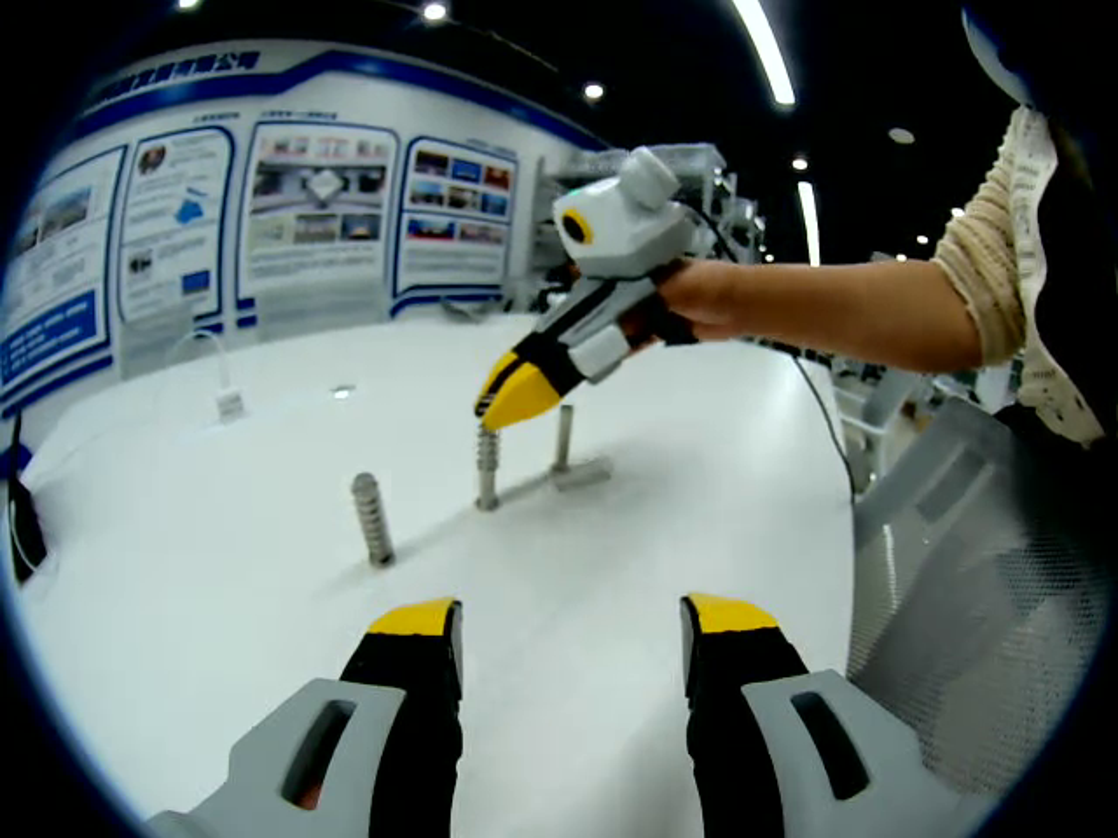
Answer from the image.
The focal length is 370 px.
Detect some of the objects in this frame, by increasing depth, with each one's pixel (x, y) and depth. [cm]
- metal cylinder: [365, 491]; 16.8 cm
- metal cylinder: [488, 444]; 23.6 cm
- metal cylinder: [561, 463]; 31.2 cm
- poster board: [317, 196]; 139.6 cm
- poster board: [456, 201]; 210.9 cm

